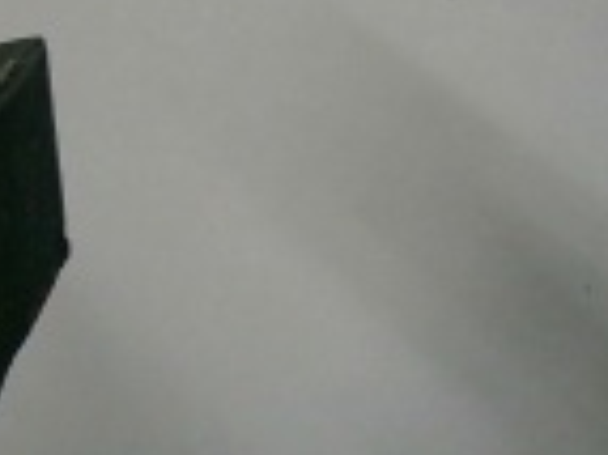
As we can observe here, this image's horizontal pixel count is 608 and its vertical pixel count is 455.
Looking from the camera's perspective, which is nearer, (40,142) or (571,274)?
(40,142)

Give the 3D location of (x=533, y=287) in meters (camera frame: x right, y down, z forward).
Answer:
(0.036, 0.009, 0.145)

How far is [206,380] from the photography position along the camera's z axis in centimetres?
15.4

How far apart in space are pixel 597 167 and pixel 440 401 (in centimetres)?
4.5

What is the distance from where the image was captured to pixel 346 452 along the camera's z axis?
5.67 inches

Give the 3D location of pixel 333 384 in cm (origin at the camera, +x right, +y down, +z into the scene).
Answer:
(0.5, 2.4, 14.8)

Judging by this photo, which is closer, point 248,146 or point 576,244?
point 576,244

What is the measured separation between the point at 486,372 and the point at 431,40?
5.9cm

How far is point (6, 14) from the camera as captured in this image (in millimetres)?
190

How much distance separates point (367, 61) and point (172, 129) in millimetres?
38

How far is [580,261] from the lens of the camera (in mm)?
145

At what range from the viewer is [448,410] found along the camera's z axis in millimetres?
142

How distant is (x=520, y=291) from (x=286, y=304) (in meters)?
0.038

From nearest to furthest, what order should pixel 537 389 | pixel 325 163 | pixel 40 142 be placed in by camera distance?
pixel 40 142
pixel 537 389
pixel 325 163

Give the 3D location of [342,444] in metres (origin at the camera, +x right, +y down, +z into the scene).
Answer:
(0.006, 0.032, 0.145)

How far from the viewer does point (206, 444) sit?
15.0cm

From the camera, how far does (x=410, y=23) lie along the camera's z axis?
166mm

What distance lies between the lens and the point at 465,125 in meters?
0.157

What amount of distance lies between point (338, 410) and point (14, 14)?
10.7 centimetres

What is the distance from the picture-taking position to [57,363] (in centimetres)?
16.1

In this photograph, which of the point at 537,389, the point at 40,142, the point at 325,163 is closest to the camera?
the point at 40,142

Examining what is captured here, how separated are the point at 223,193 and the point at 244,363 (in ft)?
0.100

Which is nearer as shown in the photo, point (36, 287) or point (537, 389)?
point (36, 287)
